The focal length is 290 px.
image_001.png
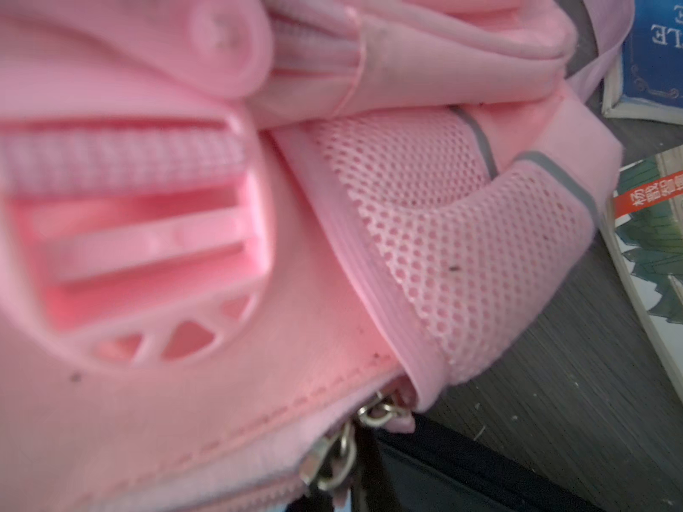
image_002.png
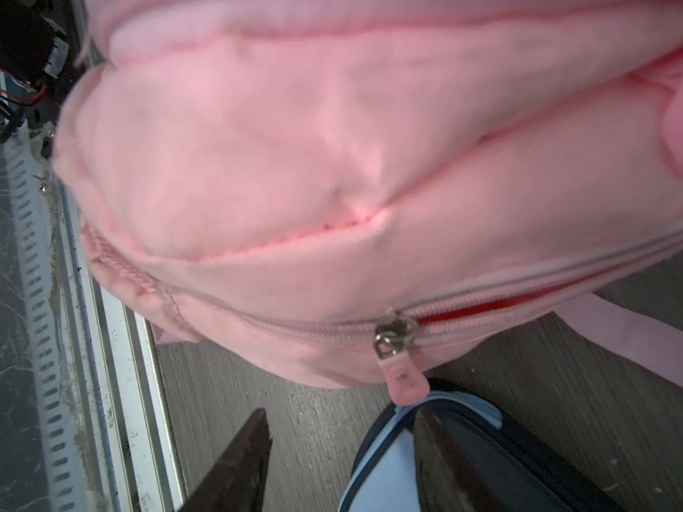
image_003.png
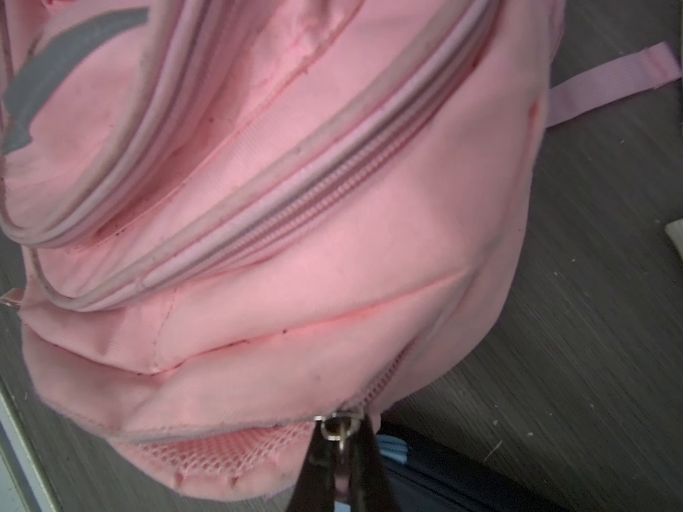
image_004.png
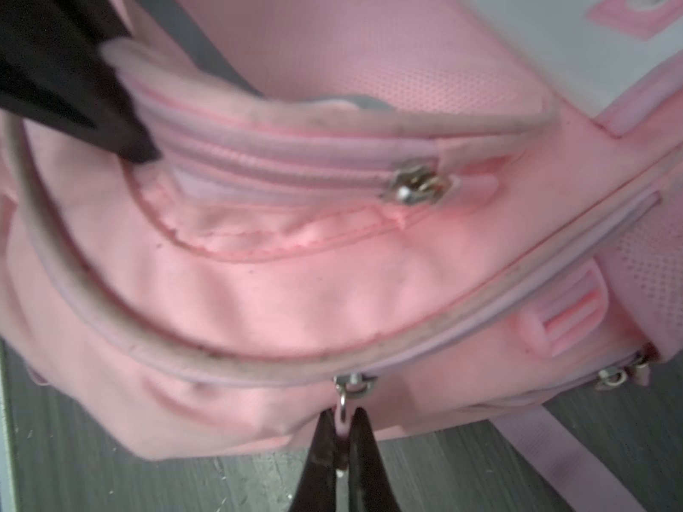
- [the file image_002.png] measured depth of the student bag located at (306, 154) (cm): 6.2
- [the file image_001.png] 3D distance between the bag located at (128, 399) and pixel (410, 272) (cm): 6.0
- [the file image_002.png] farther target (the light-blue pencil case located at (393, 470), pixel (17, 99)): pixel (17, 99)
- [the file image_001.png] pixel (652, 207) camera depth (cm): 17.3
